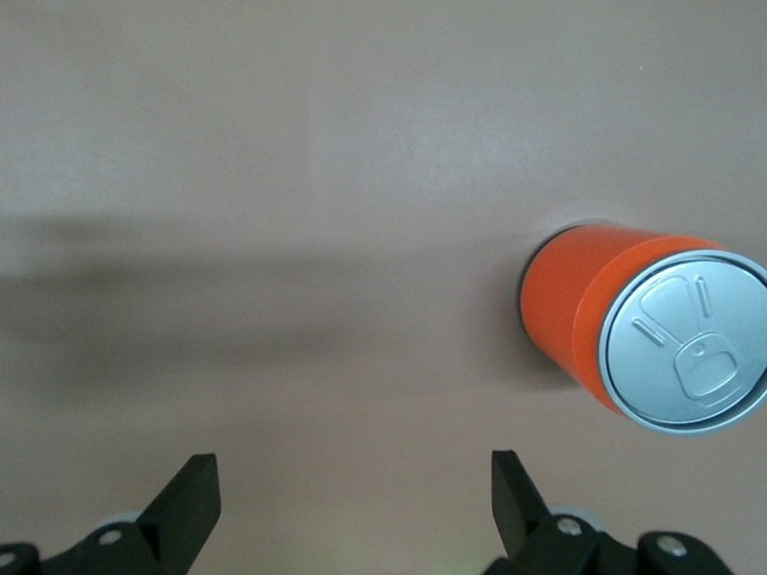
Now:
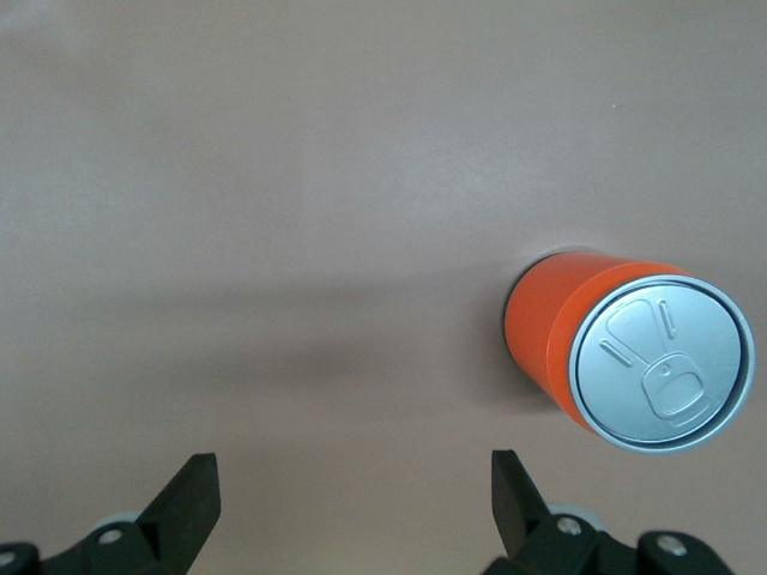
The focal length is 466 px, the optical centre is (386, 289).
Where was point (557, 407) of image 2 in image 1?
[576, 387]
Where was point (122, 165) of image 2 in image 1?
[114, 129]
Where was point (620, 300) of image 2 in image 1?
[655, 276]
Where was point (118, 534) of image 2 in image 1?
on the gripper
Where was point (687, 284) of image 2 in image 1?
[726, 260]
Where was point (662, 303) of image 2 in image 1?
[699, 280]
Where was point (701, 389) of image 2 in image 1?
[735, 369]
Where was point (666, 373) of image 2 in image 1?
[700, 352]
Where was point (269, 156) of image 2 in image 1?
[273, 120]
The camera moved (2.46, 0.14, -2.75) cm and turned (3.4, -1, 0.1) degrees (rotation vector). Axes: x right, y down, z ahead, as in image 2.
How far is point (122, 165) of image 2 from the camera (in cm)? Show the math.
Match in image 1: (114, 129)
Lens distortion: small
Without the rotation = (114, 129) rotated by (-3.4, 1, -0.1) degrees = (129, 161)
Shift in x = 129 - 122 = 7 px, too small to triangulate
Depth: about 58.9 cm
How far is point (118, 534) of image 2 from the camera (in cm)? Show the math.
Match in image 1: it moves with the camera, so can't triangulate
Depth: about 10.5 cm
